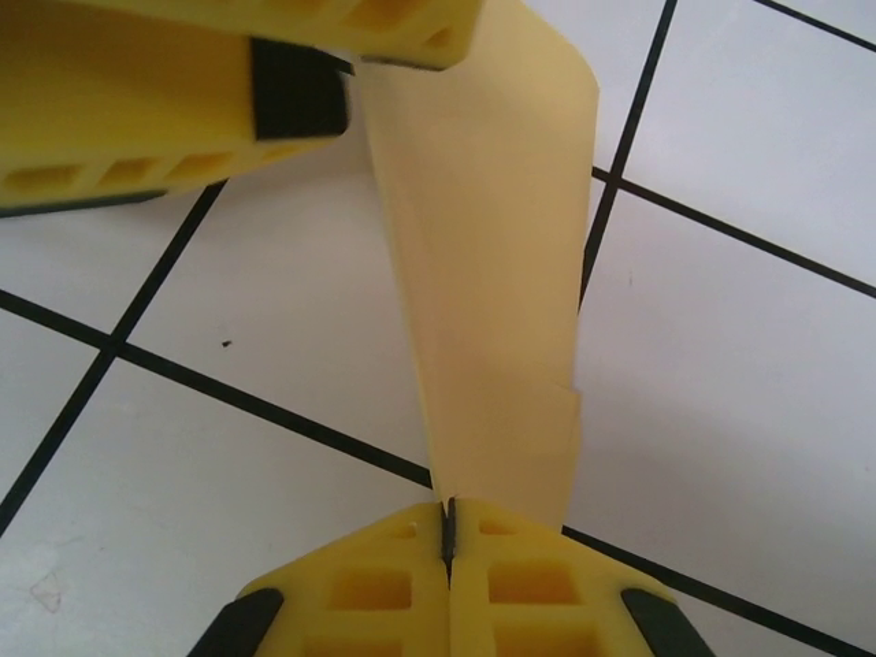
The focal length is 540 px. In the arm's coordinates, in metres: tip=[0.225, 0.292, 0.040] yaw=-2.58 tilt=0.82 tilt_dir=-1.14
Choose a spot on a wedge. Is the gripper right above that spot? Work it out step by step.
Wedge: pixel (485, 274)
Spot straight below the gripper: (430, 533)
Gap right in the image: about 0.014 m
Gap up in the image: about 0.063 m
Image right, in the arm's axes = (cos(yaw), sin(yaw)) = (cos(-2.58), sin(-2.58)) = (-0.846, -0.533)
Image up, in the arm's axes = (-sin(yaw), cos(yaw)) = (0.533, -0.846)
Move = gap right * image right + gap up * image up = 0.014 * (-0.846, -0.533) + 0.063 * (0.533, -0.846) = (0.022, -0.061) m
New position = tip + move = (0.225, 0.292) + (0.022, -0.061) = (0.247, 0.231) m
Distance to move = sqrt(0.022^2 + (-0.061)^2) = 0.065 m
Lined up (within 0.02 m)? 0.065 >= 0.02, so no
